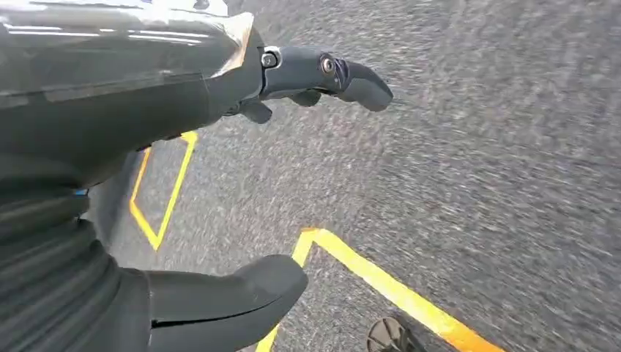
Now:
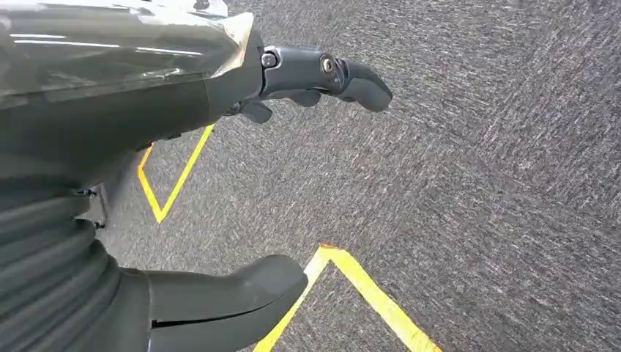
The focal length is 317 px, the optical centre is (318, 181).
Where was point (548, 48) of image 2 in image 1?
out of view
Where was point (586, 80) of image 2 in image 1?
out of view
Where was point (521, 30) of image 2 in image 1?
out of view
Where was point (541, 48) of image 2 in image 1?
out of view
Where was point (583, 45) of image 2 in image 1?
out of view
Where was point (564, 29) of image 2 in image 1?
out of view
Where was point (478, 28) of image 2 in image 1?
out of view
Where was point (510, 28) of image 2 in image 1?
out of view
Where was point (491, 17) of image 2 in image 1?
out of view
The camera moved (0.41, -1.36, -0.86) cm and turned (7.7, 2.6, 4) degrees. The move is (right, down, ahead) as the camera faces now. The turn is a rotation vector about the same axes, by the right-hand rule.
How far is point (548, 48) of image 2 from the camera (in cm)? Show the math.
Same point in image 1: out of view, so can't triangulate
Estimated depth ≈ 32.5 cm
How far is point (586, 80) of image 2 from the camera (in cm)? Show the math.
Same point in image 1: out of view, so can't triangulate
Estimated depth ≈ 30.2 cm
